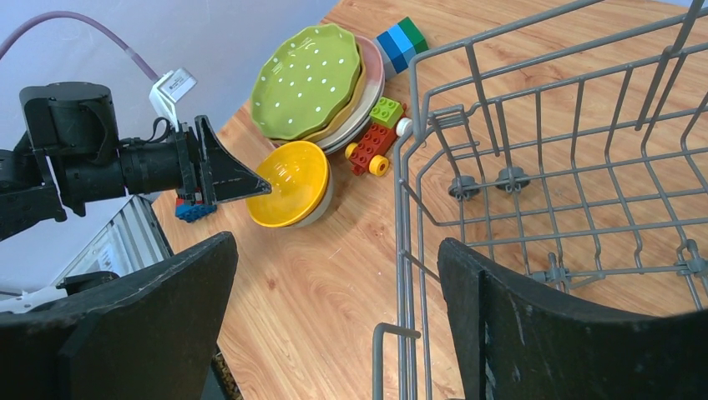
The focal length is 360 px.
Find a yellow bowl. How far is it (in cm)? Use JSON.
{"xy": [293, 168], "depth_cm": 49.0}
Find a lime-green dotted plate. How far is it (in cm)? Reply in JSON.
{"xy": [305, 82], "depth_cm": 53.8}
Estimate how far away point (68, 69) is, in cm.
55.5
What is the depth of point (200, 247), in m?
0.123
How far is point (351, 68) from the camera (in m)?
0.496
